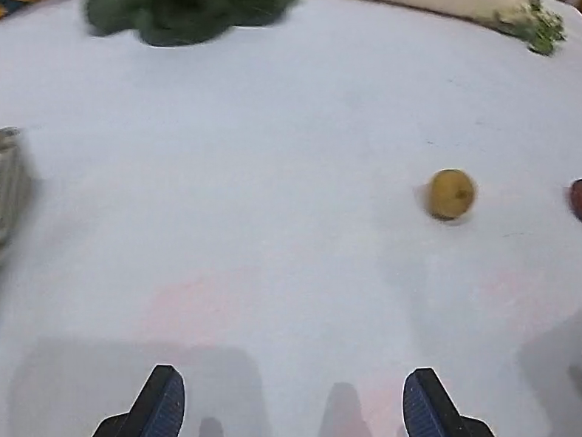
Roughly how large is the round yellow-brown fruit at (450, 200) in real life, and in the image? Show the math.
Real size ≈ 2.6 cm
Edges: (450, 168), (450, 221)
Size in the image = 221 - 168 = 53 px
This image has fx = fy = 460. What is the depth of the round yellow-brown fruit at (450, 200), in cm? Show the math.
Depth = focal length × real size / size in the image = 460 × 2.6 / 53 = 22.6 cm
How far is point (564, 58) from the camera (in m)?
0.39
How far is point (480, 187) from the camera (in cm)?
23.9
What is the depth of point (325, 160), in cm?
23.5
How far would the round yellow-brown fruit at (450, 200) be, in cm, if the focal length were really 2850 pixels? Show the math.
Depth = focal length × real size / size in the image = 2850 × 2.6 / 53 = 139.8 cm
